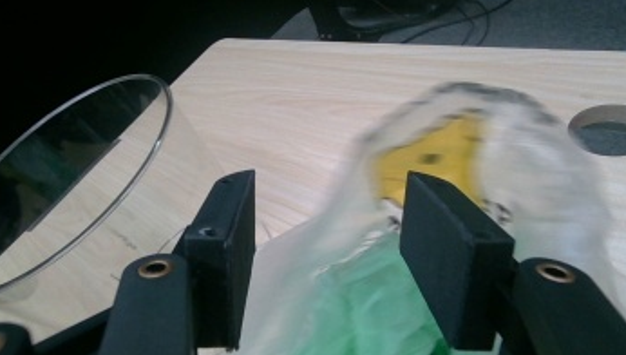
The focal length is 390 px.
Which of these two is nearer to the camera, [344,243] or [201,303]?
[201,303]

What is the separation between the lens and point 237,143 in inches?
17.42

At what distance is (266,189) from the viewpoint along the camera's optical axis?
1.241ft

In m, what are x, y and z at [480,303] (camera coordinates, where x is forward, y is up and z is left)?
(0.075, -0.023, -0.031)

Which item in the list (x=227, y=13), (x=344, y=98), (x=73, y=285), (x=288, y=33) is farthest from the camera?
(x=288, y=33)

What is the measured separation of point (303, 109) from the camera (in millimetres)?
437

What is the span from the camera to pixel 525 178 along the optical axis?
0.284 m

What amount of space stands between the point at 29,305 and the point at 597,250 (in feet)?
1.018

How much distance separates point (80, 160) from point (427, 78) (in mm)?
319

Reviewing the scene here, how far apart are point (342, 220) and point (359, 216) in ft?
0.045

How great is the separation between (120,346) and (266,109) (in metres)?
0.428

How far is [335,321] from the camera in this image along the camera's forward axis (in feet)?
0.642

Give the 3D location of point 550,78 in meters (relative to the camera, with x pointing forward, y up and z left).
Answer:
(0.334, 0.082, -0.197)

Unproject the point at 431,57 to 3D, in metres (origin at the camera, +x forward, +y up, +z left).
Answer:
(0.410, 0.124, -0.121)

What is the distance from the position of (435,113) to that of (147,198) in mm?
261

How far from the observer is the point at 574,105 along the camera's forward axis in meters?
0.309

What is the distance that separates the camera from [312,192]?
1.158 feet

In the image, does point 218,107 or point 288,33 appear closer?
point 218,107

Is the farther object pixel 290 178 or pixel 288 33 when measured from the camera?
pixel 288 33

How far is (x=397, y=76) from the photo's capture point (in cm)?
41.0

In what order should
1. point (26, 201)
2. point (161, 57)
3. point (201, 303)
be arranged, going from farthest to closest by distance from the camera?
point (161, 57) → point (26, 201) → point (201, 303)

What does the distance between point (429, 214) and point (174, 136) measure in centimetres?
16.2

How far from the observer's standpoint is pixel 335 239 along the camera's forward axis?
12.24 inches
